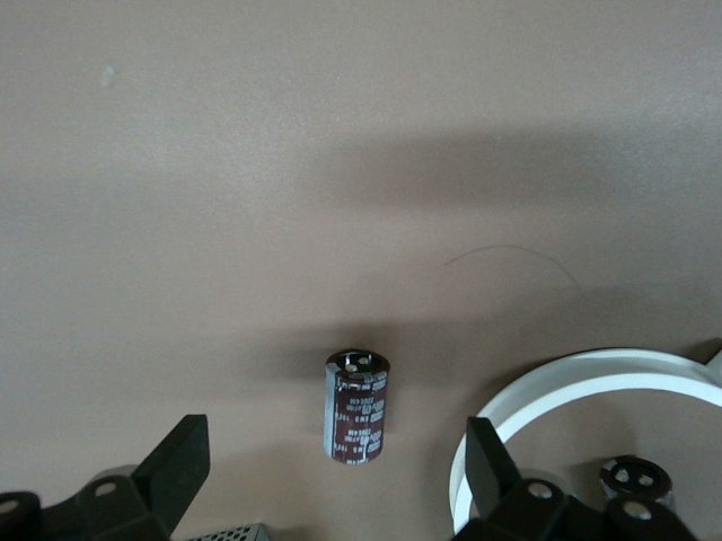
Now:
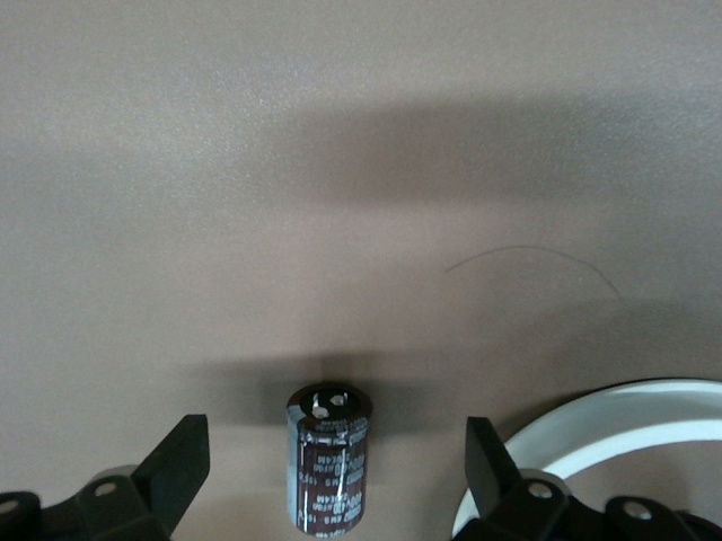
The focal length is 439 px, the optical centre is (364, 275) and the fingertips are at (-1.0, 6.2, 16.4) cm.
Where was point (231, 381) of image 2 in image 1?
[280, 347]
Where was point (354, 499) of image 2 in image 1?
[376, 435]
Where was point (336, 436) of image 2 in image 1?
[364, 382]
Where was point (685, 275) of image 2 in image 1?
[624, 269]
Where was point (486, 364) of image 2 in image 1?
[477, 336]
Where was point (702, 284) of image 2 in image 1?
[636, 276]
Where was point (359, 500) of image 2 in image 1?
[379, 437]
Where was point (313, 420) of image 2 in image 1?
[346, 373]
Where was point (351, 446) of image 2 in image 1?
[374, 392]
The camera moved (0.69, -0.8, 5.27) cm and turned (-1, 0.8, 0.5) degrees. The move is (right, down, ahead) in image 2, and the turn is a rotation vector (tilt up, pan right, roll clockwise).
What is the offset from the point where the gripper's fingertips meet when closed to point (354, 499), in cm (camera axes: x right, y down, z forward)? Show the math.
Same point in image 1: (376, 435)
Lens distortion: small
Corrected for the turn = (376, 435) rotated by (1, -0.8, -0.5) degrees = (371, 426)
Shift in y = 426 − 499 = -73 px
Pixels from centre = 426 − 275 = 151 px
Depth = (focal length × move down − pixels from centre × move ahead) ÷ shift = (439 × (-0.8) − 151 × 5.27) ÷ (-73) = (-351.2 − 795.77) ÷ (-73) = -1146.97 ÷ (-73) = 15.7 cm
Right of the camera = (x − centre x) × depth ÷ focal length = (354 − 364) × 15.7 ÷ 439 = -0.4 cm
Down from the camera = (y − centre y) × depth ÷ focal length = (499 − 275) × 15.7 ÷ 439 = 8.0 cm
Offset = (right, down, depth) − fingertips = (-0.4, 8.0, 15.7) − (-1.0, 6.2, 16.4) = (0.6, 1.8, -0.7) cm
Between the fingers? no
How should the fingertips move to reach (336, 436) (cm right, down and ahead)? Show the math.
Same point in image 1: (364, 382)
Lens distortion: small
Corrected for the turn = (364, 382) rotated by (1, -0.8, -0.5) degrees = (359, 374)
Shift in y = 374 − 436 = -62 px
Pixels from centre = 374 − 275 = 99 px
Depth = (focal length × move down − pixels from centre × move ahead) ÷ shift = (439 × (-0.8) − 99 × 5.27) ÷ (-62) = (-351.2 − 521.73) ÷ (-62) = -872.93 ÷ (-62) = 14.1 cm
Right of the camera = (x − centre x) × depth ÷ focal length = (336 − 364) × 14.1 ÷ 439 = -0.9 cm
Down from the camera = (y − centre y) × depth ÷ focal length = (436 − 275) × 14.1 ÷ 439 = 5.2 cm
Offset = (right, down, depth) − fingertips = (-0.9, 5.2, 14.1) − (-1.0, 6.2, 16.4) = (0.1, -1.0, -2.3) cm
Between the fingers? maybe
